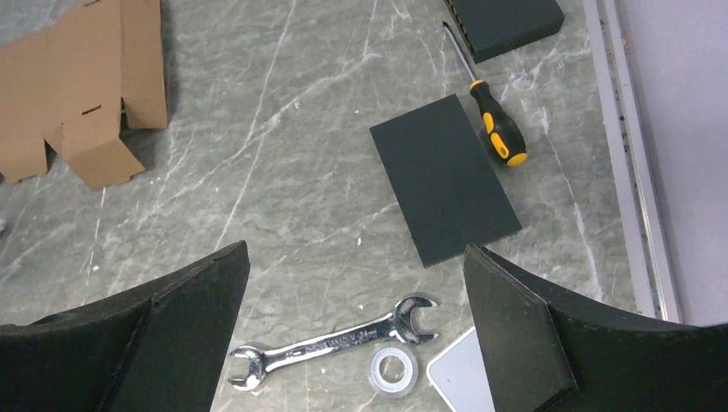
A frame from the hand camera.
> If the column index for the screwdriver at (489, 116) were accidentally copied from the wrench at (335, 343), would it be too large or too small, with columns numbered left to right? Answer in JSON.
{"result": "too small"}
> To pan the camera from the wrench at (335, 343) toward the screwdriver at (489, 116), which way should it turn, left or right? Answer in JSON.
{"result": "right"}
